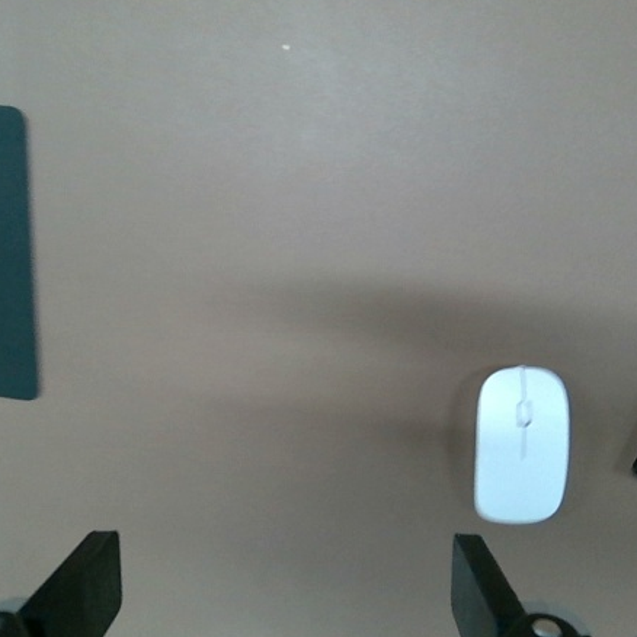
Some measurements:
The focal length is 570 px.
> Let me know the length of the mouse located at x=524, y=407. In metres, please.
approximately 0.112 metres
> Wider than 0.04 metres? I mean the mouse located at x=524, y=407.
yes
